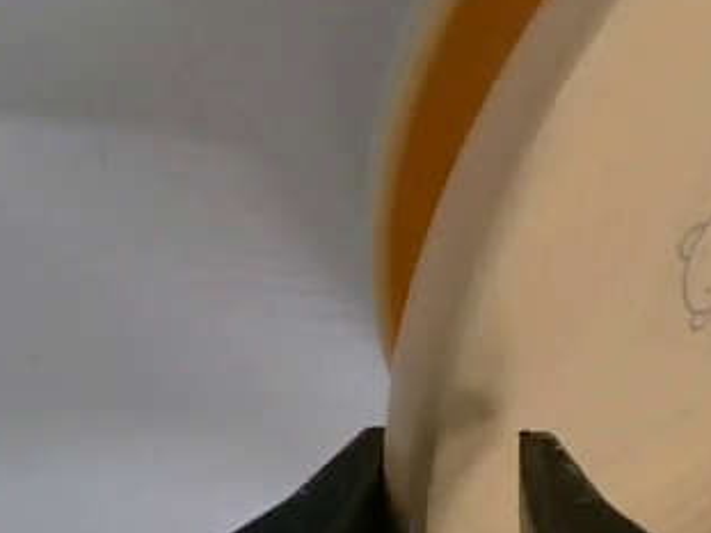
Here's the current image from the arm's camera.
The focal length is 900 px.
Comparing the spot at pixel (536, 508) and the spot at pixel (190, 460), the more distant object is the spot at pixel (190, 460).
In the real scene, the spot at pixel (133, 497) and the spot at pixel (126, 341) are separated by two inches, point to point.
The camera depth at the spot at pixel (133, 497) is eight inches.
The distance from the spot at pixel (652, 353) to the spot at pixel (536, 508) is three inches.
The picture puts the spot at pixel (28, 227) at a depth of seven inches.
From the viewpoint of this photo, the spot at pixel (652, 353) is seven inches away.
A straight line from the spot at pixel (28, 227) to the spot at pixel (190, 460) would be three inches long.
